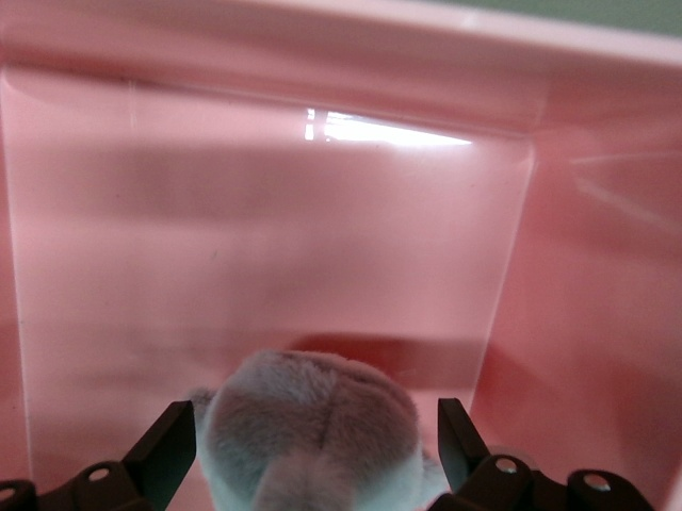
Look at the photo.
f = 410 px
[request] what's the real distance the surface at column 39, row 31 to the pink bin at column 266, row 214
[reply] I'd say 93 millimetres.
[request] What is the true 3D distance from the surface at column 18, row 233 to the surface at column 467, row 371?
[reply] That's roughly 208 millimetres.
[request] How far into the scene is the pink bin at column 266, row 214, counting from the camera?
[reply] 173 millimetres, roughly.
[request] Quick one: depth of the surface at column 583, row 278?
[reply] About 132 millimetres.
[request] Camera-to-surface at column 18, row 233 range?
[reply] Estimated at 176 millimetres.
